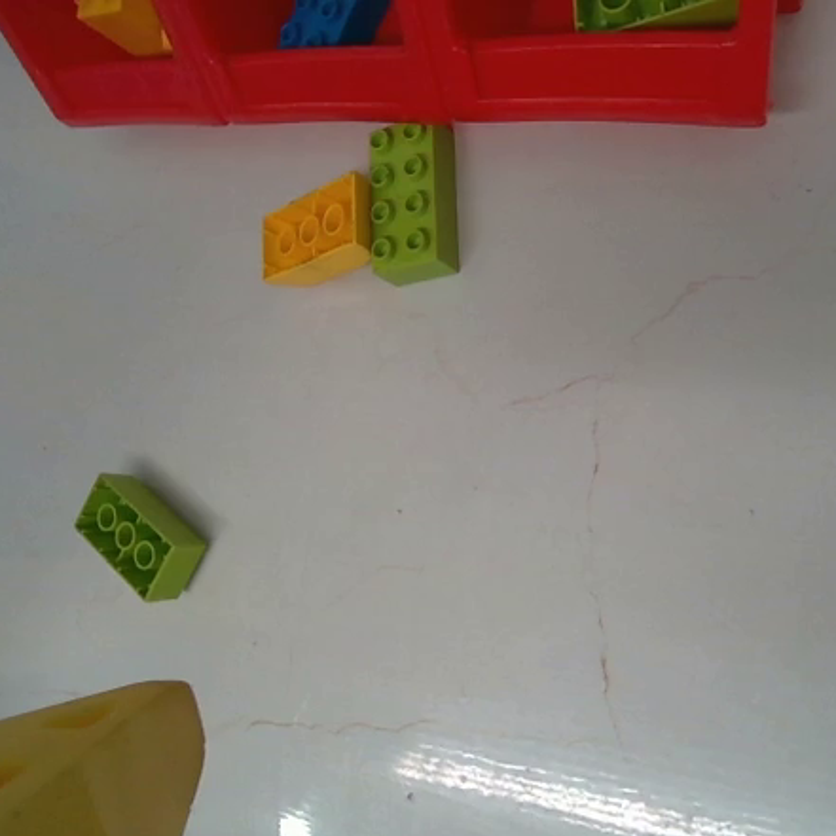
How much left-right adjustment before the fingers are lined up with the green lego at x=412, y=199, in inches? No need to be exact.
2 inches left or so.
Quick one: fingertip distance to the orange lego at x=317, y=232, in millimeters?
I estimate 272 millimeters.
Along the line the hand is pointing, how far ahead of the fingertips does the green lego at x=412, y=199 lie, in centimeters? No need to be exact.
25 centimeters more.
